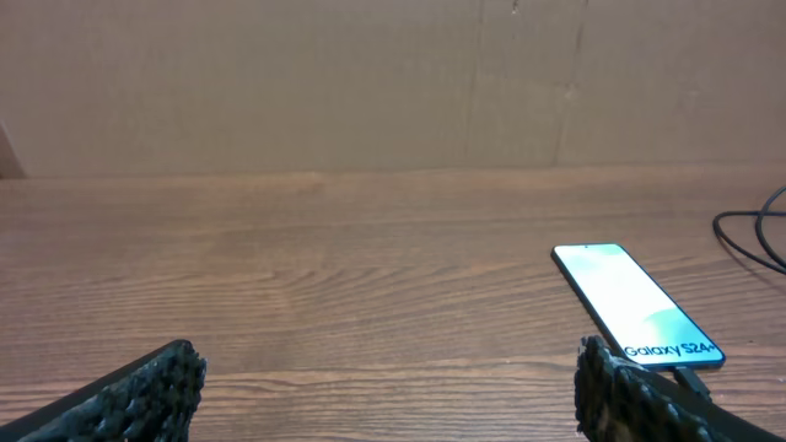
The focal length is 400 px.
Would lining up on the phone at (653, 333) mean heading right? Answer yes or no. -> Yes
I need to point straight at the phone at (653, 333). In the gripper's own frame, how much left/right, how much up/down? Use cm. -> 20.9 right, 14.7 down
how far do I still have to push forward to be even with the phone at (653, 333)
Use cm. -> 17.5
